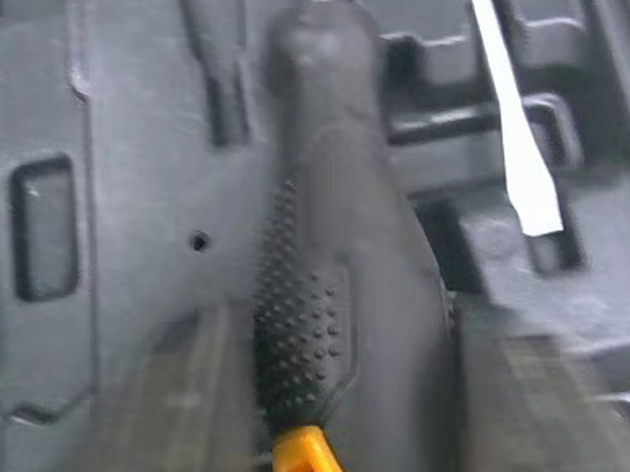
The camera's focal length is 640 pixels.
Comparing the spot at pixel 195,449 with the spot at pixel 222,155, the nearer to the camera is the spot at pixel 195,449.
The z-distance from the camera to the spot at pixel 465,89 is 12.3 centimeters.
Weighing the spot at pixel 20,330 against the spot at pixel 310,387 for camera distance, the nearer is the spot at pixel 310,387.
The spot at pixel 85,319 appears at a camera distance of 11.9 centimeters.
The range from the camera to the spot at pixel 377,71 is 9.8 centimeters.
